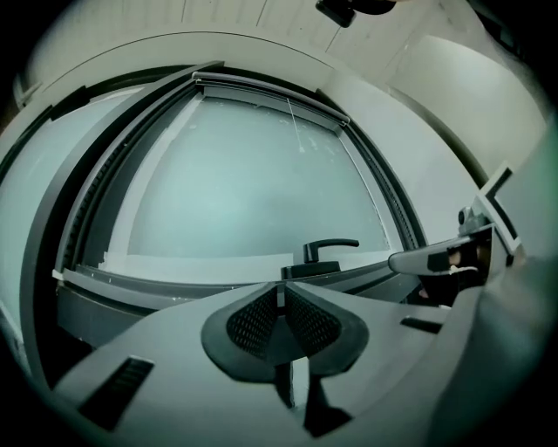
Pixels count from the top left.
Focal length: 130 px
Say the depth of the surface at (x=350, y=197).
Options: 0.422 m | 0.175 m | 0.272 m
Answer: 0.422 m
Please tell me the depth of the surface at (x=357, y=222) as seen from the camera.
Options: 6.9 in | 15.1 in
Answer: 15.1 in
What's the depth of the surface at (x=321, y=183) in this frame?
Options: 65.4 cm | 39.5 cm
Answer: 39.5 cm
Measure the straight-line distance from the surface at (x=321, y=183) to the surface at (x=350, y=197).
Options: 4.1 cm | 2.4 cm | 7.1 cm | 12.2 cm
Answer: 12.2 cm
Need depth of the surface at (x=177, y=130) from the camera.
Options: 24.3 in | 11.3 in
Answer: 11.3 in
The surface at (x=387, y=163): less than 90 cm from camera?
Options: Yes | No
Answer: Yes
